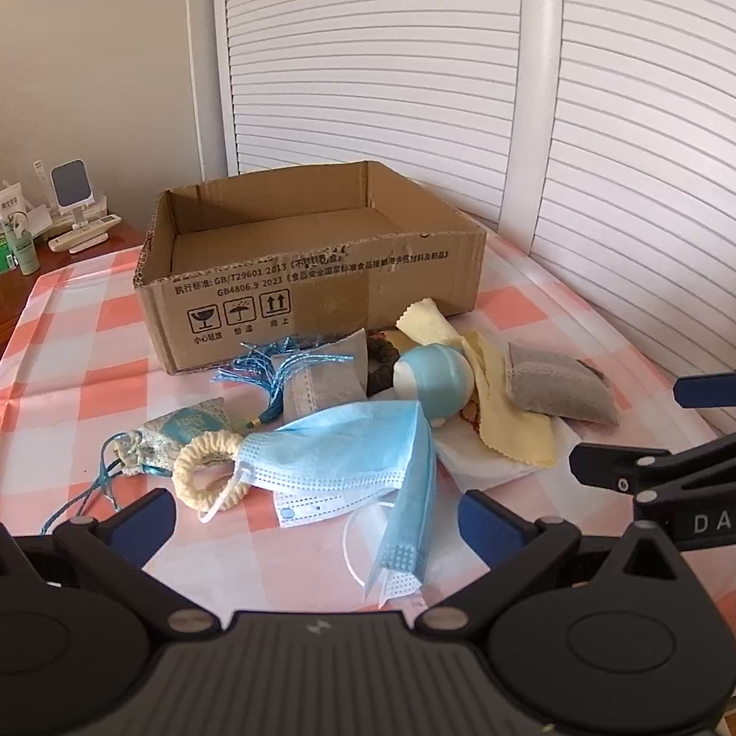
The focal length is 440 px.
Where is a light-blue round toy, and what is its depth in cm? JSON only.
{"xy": [433, 374], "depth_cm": 23.3}
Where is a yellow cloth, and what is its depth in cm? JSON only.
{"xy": [511, 431], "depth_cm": 23.5}
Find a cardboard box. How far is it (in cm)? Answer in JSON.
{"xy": [243, 268], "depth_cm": 25.7}
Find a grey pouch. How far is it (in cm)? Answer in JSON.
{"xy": [556, 384], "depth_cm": 25.1}
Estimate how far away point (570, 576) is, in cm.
7.7
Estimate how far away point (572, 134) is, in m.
0.347
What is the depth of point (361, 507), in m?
0.219
